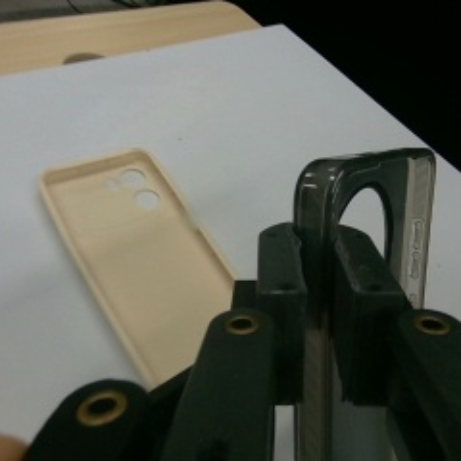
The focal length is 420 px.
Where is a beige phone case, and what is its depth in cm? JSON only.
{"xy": [129, 250], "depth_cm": 26.9}
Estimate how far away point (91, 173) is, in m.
0.295
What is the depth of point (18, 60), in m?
0.369
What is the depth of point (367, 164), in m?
0.114
